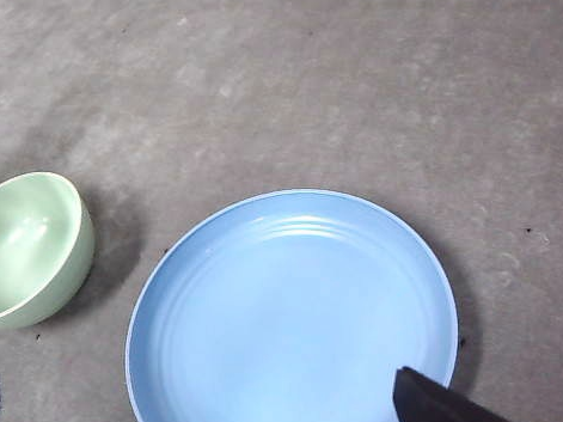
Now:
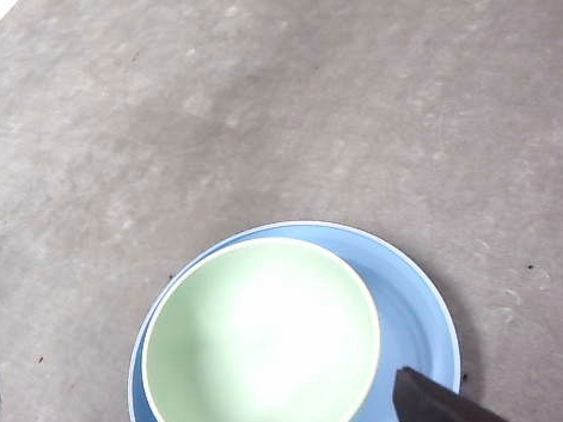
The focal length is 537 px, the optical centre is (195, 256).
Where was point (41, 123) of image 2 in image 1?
[31, 99]
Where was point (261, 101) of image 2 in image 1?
[254, 69]
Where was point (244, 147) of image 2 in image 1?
[238, 117]
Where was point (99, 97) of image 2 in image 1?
[90, 70]
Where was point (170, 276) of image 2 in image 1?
[165, 250]
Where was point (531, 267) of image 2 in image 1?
[529, 230]
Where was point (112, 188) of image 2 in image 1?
[105, 162]
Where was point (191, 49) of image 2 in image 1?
[183, 18]
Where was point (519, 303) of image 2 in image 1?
[517, 266]
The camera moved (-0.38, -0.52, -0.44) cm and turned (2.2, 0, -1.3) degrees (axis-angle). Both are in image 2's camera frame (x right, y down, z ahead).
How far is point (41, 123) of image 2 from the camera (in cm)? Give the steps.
Same point in image 1: (31, 99)
Lens distortion: small
With the camera's turn undone = (31, 99) rotated by (-2.2, 0, 1.3) degrees = (36, 118)
Shift in x = 36 - 41 = -5 px, too small to triangulate
Estimated depth: about 61.9 cm
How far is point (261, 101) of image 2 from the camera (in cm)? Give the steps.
Same point in image 1: (254, 69)
Lens distortion: small
With the camera's turn undone = (254, 69) rotated by (-2.2, 0, 1.3) degrees = (257, 93)
Shift in y = 93 - 101 = -8 px, too small to triangulate
Estimated depth: about 49.5 cm
